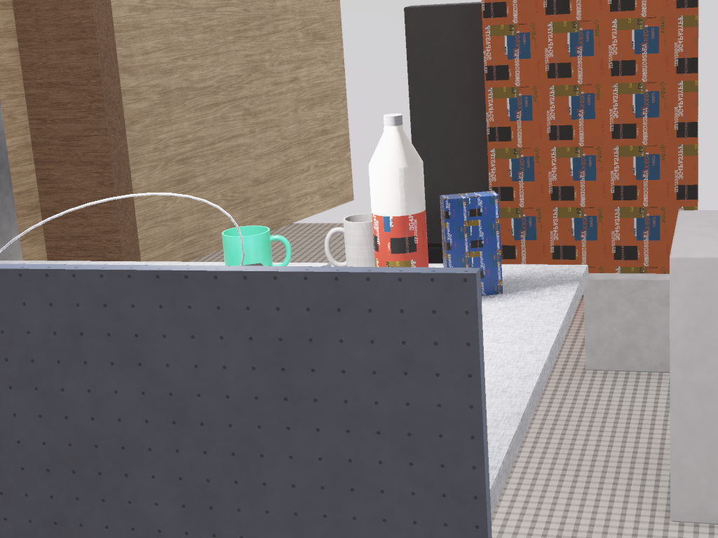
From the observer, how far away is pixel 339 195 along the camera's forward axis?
743.8cm

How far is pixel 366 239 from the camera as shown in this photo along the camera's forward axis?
2.154 m

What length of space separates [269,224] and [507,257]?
1.963m

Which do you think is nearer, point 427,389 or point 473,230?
point 427,389

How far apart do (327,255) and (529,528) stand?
4.391 feet

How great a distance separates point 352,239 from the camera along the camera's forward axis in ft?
7.092

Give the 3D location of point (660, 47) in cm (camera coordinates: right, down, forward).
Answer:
(119.7, -87.9, 488.3)

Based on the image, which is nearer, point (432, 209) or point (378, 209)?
point (378, 209)

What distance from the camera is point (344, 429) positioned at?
126.0 centimetres

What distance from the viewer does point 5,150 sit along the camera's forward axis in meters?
4.444

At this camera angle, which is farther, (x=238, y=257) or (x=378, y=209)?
(x=238, y=257)

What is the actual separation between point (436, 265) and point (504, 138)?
298.4 cm

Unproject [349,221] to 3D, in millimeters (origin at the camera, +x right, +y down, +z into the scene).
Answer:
(-17, -83, 2159)

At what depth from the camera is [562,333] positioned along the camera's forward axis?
186.3cm

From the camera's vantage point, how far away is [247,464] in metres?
1.304

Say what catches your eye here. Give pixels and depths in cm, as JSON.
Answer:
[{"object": "bottle", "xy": [397, 199], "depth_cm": 195.3}]

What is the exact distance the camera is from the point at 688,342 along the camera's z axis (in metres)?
3.059

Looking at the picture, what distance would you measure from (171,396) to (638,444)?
2.630 metres
